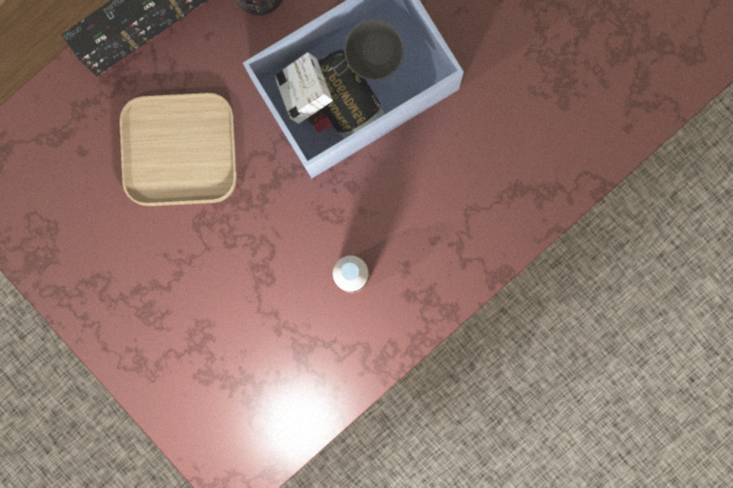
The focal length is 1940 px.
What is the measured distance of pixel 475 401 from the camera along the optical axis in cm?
415.2

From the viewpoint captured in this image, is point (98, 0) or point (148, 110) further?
point (98, 0)

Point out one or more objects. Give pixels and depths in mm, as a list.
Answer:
- tray (178, 149): 3383 mm
- bowl (373, 49): 3247 mm

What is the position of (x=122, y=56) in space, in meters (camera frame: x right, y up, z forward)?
(-0.424, 0.327, 3.373)

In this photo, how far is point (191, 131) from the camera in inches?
133.23

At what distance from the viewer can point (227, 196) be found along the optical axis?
3.360m

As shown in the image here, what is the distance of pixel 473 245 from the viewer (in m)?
3.370

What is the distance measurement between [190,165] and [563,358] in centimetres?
112.9

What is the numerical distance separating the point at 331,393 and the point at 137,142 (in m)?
0.552

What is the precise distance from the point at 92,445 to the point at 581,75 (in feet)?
4.697

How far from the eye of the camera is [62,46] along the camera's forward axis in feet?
13.276

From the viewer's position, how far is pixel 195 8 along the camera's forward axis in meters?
3.390

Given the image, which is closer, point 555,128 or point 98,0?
point 555,128

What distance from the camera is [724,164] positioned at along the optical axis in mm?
4171

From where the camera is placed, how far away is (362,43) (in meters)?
3.248

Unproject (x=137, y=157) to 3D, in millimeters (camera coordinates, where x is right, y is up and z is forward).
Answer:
(-399, 151, 3383)

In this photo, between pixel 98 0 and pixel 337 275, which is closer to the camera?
pixel 337 275

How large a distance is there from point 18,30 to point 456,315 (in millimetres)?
1034
